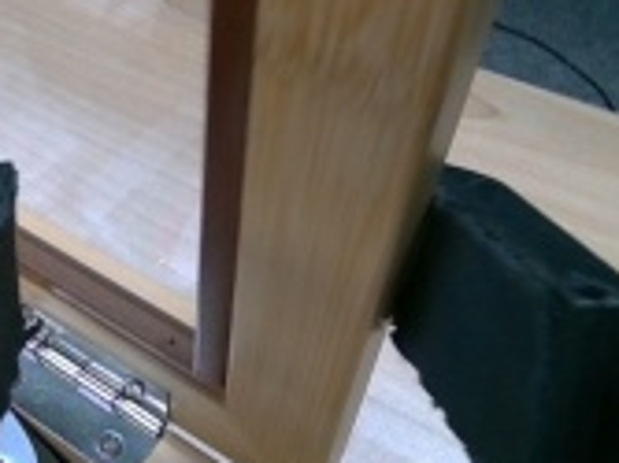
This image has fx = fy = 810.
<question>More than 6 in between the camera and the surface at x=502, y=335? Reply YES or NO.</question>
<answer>NO</answer>
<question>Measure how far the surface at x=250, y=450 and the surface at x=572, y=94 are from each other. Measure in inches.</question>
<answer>45.6 in</answer>
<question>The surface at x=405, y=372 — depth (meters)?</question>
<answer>0.236 m</answer>
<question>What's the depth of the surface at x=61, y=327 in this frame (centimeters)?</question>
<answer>14.8 cm</answer>
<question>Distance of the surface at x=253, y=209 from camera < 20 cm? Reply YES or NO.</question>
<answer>YES</answer>
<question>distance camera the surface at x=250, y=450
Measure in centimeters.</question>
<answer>13.7 cm</answer>
